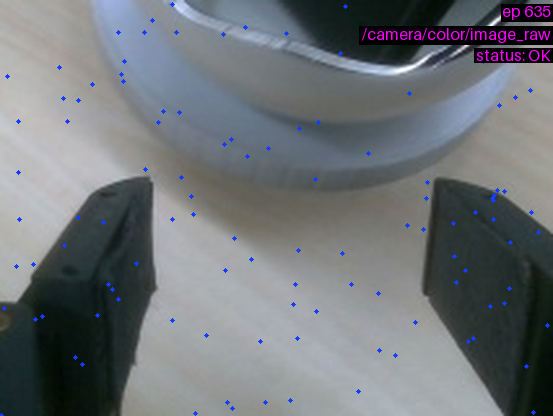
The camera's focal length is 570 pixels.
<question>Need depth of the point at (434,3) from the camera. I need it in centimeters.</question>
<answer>13.6 centimetres</answer>
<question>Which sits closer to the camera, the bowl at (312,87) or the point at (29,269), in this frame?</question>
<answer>The bowl at (312,87)</answer>
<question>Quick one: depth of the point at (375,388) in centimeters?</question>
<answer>17.4 centimetres</answer>
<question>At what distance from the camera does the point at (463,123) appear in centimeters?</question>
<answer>20.3 centimetres</answer>
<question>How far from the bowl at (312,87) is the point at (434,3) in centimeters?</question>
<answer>3.5 centimetres</answer>
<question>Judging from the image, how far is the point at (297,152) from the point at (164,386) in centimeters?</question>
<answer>8.4 centimetres</answer>
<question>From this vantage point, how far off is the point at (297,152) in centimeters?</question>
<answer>18.9 centimetres</answer>
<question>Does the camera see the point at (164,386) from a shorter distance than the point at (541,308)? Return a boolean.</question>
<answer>False</answer>
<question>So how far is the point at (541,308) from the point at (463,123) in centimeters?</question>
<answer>14.1 centimetres</answer>
